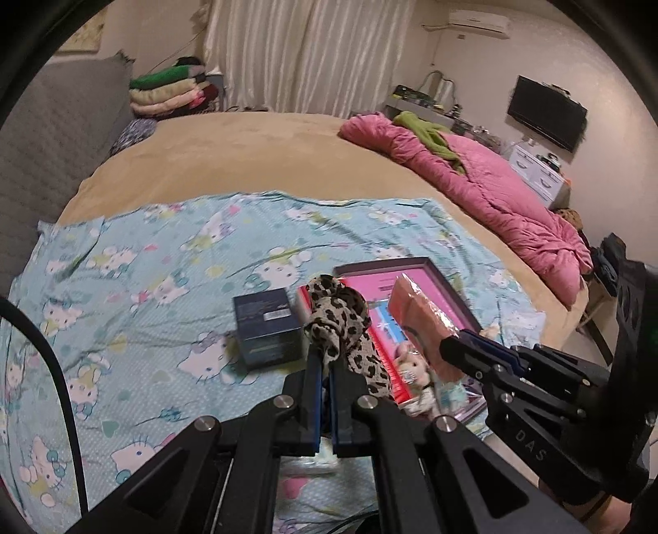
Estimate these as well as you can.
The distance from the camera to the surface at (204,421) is 6.6 centimetres.
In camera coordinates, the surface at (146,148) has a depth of 76.8 centimetres.
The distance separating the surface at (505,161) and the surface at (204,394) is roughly 154.4 centimetres.
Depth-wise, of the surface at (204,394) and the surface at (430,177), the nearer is the surface at (204,394).
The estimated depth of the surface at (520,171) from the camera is 151.6 centimetres.
